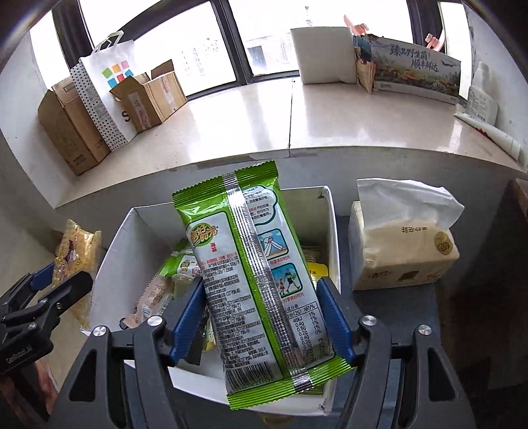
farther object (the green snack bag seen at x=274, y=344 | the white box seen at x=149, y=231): the white box
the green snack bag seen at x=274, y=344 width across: 5.9 cm
